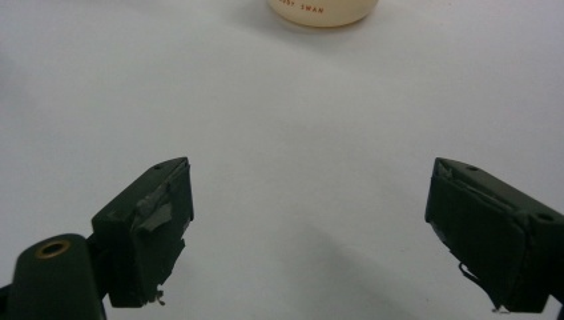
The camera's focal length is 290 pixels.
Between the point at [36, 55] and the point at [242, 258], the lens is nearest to the point at [242, 258].
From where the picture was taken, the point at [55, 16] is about twenty-six centimetres away.
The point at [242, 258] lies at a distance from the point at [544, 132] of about twenty centimetres.
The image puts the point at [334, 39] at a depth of twenty-three centimetres.
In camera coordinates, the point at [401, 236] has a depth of fourteen centimetres.
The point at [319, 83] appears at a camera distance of twenty centimetres.
